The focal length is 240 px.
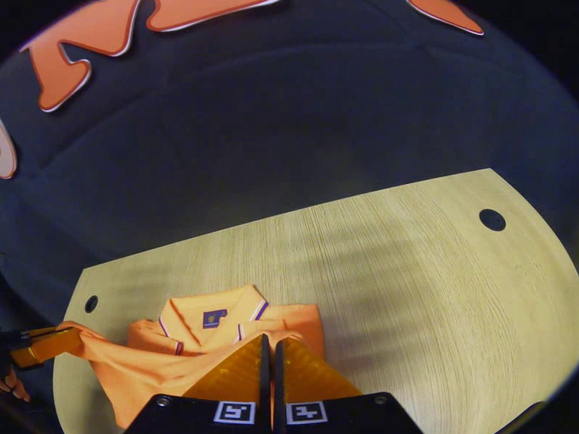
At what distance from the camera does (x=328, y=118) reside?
0.277 m

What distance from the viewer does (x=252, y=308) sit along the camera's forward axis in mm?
271

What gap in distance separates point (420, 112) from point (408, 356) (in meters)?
0.350

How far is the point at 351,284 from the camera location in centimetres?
27.4

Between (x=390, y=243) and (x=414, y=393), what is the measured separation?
0.224 metres

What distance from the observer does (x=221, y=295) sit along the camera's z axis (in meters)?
0.301

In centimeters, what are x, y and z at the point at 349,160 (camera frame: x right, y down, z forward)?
(9.0, -9.7, 33.4)

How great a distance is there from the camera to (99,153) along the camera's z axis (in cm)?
25.6

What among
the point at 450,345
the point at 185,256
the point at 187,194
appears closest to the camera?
the point at 450,345

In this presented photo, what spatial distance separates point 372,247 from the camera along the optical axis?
310 mm

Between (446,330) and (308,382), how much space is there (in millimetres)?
208

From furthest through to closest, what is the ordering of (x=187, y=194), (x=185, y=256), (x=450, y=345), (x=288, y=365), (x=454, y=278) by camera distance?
(x=185, y=256)
(x=187, y=194)
(x=454, y=278)
(x=450, y=345)
(x=288, y=365)

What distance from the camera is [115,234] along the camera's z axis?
40.2 centimetres

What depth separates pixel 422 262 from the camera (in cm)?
26.7

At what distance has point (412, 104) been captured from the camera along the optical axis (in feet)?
0.842

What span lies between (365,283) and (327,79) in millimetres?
285

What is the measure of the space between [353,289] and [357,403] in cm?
22.1

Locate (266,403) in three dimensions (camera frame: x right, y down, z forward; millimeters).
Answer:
(-7, 82, 63)

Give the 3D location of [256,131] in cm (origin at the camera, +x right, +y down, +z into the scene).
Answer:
(-4.0, -12.6, 28.4)

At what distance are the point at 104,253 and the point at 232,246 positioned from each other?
366 millimetres

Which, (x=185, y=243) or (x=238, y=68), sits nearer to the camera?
(x=238, y=68)

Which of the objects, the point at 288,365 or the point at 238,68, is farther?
the point at 238,68
